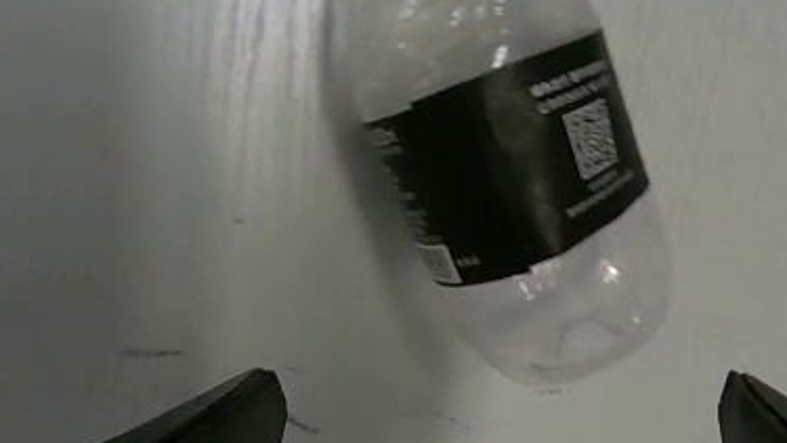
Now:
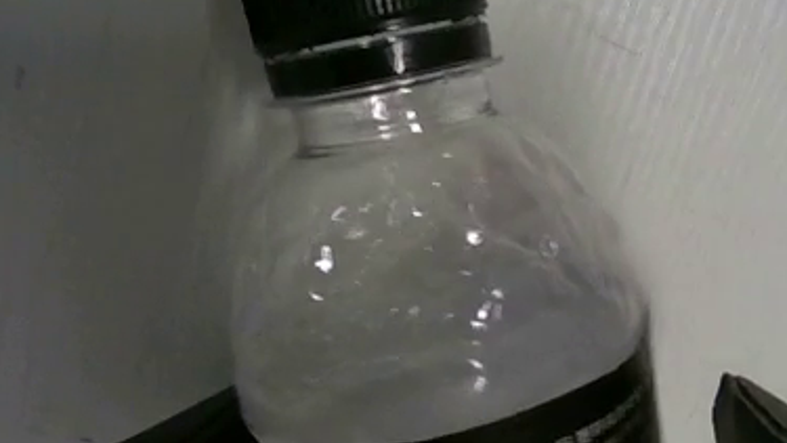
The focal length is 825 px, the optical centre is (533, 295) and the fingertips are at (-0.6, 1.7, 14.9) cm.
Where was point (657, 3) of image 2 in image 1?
out of view
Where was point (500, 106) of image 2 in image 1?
out of view
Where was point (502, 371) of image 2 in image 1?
[517, 39]
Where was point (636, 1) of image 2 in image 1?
out of view
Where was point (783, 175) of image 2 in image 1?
out of view
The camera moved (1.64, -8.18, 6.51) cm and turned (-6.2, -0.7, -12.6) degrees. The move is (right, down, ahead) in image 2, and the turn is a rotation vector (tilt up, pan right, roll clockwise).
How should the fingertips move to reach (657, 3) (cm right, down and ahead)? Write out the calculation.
Match in image 1: out of view, so can't triangulate
Estimated depth: about 14.2 cm
Right of the camera = (x - centre x) * depth / focal length = (657 - 533) * 14.2 / 825 = 2.1 cm
Down from the camera = (y - centre y) * depth / focal length = (3 - 295) * 14.2 / 825 = -5.0 cm
Offset = (right, down, depth) - fingertips = (2.1, -5.0, 14.2) - (-0.6, 1.7, 14.9) = (2.7, -6.7, -0.7) cm
Is that point where the fingertips would close? no
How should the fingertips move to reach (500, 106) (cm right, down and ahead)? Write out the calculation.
Match in image 1: out of view, so can't triangulate
Estimated depth: about 14.0 cm
Right of the camera = (x - centre x) * depth / focal length = (500 - 533) * 14.0 / 825 = -0.6 cm
Down from the camera = (y - centre y) * depth / focal length = (106 - 295) * 14.0 / 825 = -3.2 cm
Offset = (right, down, depth) - fingertips = (-0.6, -3.2, 14.0) - (-0.6, 1.7, 14.9) = (0.0, -4.9, -0.9) cm
Is that point where the fingertips would close? no
